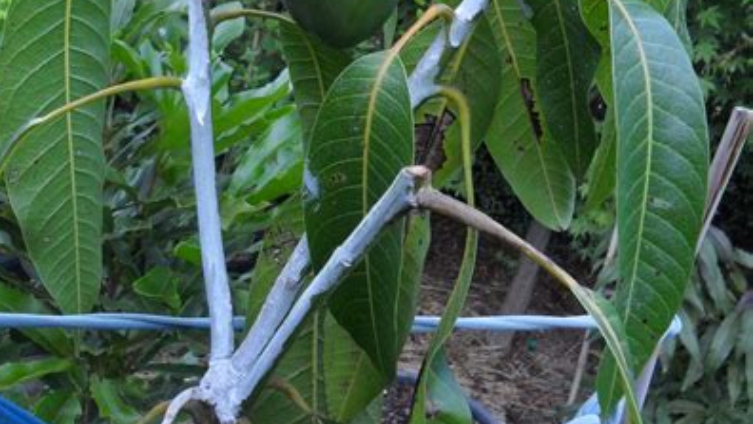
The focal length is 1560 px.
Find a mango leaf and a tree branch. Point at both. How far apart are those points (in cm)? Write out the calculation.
Mango leaf: at (655, 173), depth ≈ 71.8 cm
Tree branch: at (200, 103), depth ≈ 80.5 cm
Gap across the image ≈ 21.6 cm
Depth gap = 80.5 − 71.8 = 8.7 cm
Distance = √(gap across the image² + depth gap²) = √(21.6² + 8.7²) = 23.3 cm
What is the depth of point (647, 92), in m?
0.728
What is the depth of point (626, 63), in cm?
73.9
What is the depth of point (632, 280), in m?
0.718
